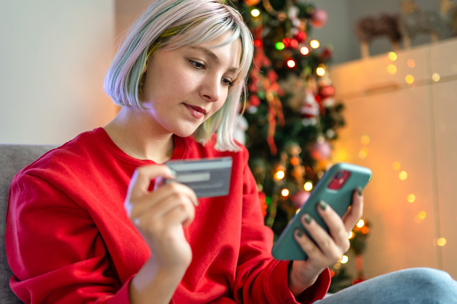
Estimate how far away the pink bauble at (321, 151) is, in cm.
215.4
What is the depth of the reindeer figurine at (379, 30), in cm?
234.4
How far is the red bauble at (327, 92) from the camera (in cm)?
222.5
